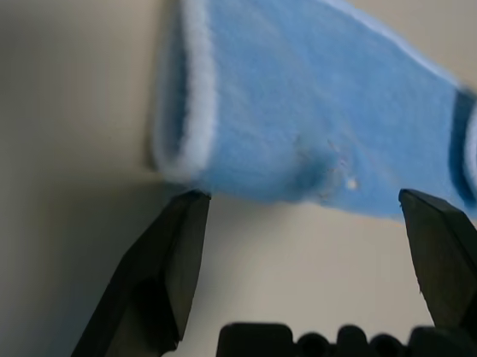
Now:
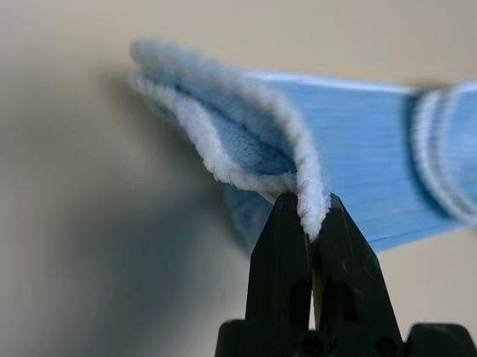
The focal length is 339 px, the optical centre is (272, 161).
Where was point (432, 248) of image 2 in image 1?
hidden
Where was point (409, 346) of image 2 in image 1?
on the gripper
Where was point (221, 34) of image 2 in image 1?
out of view
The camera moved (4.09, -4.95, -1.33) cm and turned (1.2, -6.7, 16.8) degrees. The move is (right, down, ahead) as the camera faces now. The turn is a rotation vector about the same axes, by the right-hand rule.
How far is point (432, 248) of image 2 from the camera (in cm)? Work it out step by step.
Match in image 1: hidden, so can't triangulate
Estimated depth ~ 24.6 cm
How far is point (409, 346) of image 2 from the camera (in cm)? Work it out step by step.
Match in image 1: it moves with the camera, so can't triangulate
Estimated depth ~ 6.2 cm
